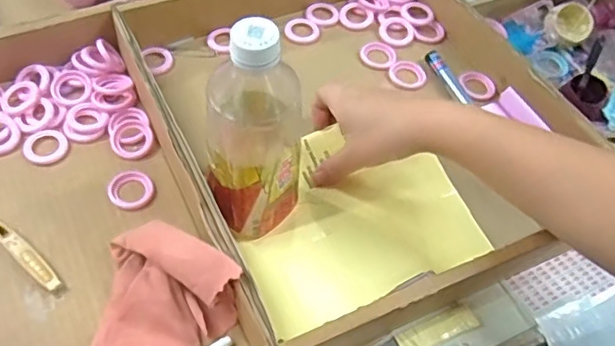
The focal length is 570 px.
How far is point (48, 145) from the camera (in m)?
0.51
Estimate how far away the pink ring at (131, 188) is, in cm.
49.1
